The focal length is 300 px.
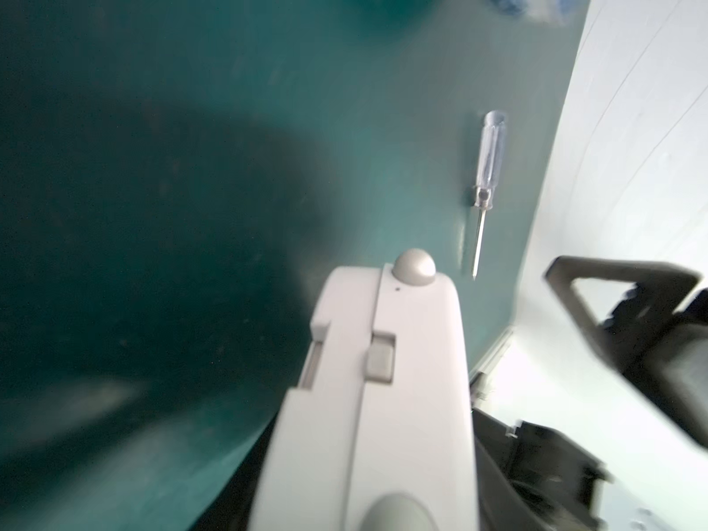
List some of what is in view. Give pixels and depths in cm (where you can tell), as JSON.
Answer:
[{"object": "alarm", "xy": [387, 368], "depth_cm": 7.5}, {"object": "clear-handled screwdriver", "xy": [489, 156]}]

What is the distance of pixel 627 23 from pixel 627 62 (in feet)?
0.18

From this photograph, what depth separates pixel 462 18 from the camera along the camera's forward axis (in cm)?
16.8

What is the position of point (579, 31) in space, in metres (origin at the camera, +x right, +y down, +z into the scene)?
(0.345, -0.335, 0.429)

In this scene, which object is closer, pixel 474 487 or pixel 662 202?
pixel 474 487

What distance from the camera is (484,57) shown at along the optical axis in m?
0.20

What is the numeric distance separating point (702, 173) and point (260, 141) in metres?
0.64

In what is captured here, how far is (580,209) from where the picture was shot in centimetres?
51.2

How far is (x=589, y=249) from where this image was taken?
20.18 inches

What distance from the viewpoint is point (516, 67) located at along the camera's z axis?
25.3cm

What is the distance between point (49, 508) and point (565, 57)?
598 mm

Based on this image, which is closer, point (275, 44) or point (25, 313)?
point (25, 313)

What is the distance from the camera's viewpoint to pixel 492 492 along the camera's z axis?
69 millimetres

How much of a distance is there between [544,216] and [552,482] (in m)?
0.42

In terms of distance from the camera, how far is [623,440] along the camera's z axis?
1.709 feet

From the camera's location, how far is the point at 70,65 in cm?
6.2

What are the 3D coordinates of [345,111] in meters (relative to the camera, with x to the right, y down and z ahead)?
(-0.003, -0.058, 0.119)

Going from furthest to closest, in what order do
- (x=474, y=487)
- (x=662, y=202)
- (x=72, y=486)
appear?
(x=662, y=202) → (x=72, y=486) → (x=474, y=487)
